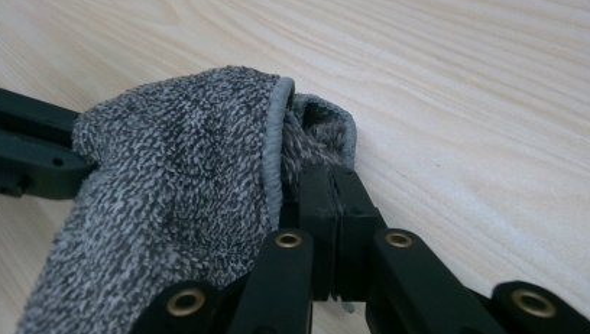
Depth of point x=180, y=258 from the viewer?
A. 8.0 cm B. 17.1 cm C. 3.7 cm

A

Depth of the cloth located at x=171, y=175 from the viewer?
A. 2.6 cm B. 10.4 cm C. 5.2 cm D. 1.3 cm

B

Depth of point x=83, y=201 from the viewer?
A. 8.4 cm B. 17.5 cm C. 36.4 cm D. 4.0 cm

A

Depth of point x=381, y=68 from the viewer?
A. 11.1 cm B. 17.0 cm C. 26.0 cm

B

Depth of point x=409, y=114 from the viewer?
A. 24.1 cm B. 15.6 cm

B

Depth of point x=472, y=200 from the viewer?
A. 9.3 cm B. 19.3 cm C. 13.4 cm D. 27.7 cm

C

